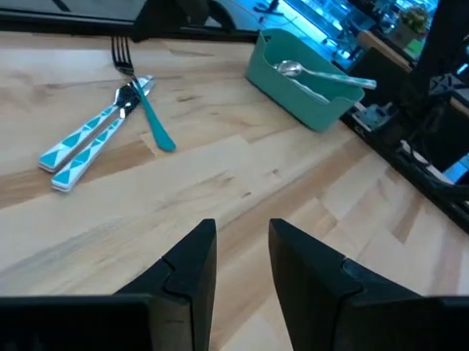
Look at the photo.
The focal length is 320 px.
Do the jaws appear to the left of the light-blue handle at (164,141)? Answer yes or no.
no
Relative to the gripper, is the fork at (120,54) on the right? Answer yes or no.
no
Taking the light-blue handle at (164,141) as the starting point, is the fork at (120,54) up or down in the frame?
up
